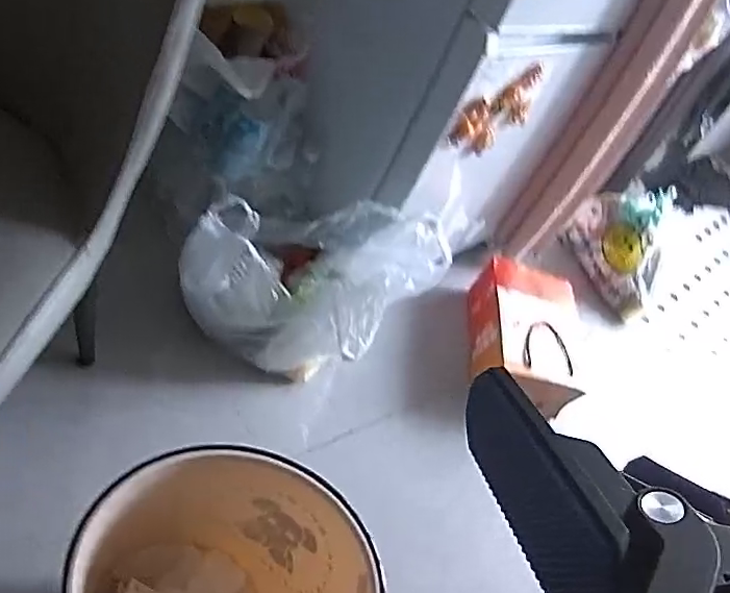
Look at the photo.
What is the distance between the round cream waste bin seen at (325, 500) and the spot at pixel (546, 288), measured point to point, in m? Just the number.
Answer: 0.878
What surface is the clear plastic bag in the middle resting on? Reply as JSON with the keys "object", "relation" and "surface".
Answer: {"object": "clear plastic bag", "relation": "on", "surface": "floor"}
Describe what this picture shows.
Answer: A black gripper is held above a pale floor with a round bin, a clear plastic bag of items, a red and orange bag or box with a handle, and part of a chair in view.
how far away is the grey chair seen at (8, 32) from the camera in this shot
(Unit: m) Just the number.
Answer: 0.527
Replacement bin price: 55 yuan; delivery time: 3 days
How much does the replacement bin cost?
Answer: The replacement bin costs 55 yuan.
From the camera's point of view, is the spot at pixel (297, 113) more than 0.5 m away?
Answer: yes
Report the depth value at the spot at pixel (191, 273). (Unit: m) Just the number.
Answer: 0.894
